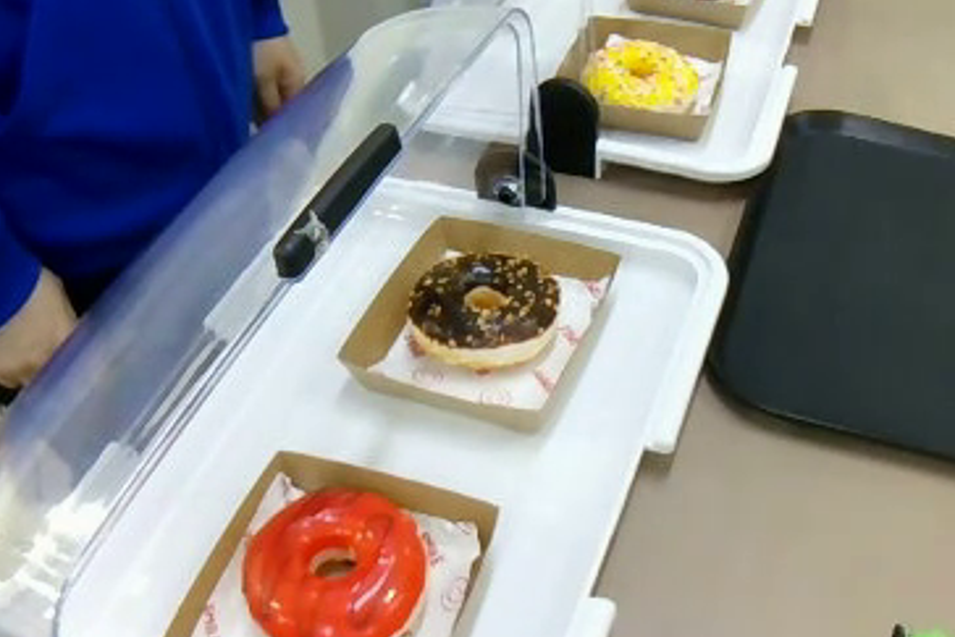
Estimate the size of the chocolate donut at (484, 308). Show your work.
True span ≈ 8.9 cm
Edges: (410, 303), (553, 318)
Span in the image = √((553 − 410)² + (318 − 303)²) = 144 px
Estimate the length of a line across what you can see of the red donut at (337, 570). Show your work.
True span ≈ 9.0 cm
Edges: (245, 574), (426, 574)
Span in the image = 426 − 245 = 181 px
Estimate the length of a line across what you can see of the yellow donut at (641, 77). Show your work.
True span ≈ 9.1 cm
Edges: (586, 67), (695, 81)
Span in the image = √((695 − 586)² + (81 − 67)²) = 110 px
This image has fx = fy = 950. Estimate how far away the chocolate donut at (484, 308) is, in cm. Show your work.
Depth = focal length × true span ÷ span in the image = 950 × 8.9 ÷ 144 = 58.7 cm
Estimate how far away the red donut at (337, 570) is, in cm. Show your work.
Depth = focal length × true span ÷ span in the image = 950 × 9.0 ÷ 181 = 47.2 cm
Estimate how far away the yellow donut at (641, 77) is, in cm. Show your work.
Depth = focal length × true span ÷ span in the image = 950 × 9.1 ÷ 110 = 78.6 cm
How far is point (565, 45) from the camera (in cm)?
84.4
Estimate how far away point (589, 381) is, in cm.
56.9
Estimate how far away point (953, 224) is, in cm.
67.6
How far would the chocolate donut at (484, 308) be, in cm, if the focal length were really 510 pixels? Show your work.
Depth = focal length × true span ÷ span in the image = 510 × 8.9 ÷ 144 = 31.5 cm
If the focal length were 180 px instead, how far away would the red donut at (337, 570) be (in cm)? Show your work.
Depth = focal length × true span ÷ span in the image = 180 × 9.0 ÷ 181 = 9.0 cm
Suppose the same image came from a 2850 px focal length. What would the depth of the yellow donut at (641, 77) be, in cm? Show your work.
Depth = focal length × true span ÷ span in the image = 2850 × 9.1 ÷ 110 = 235.8 cm
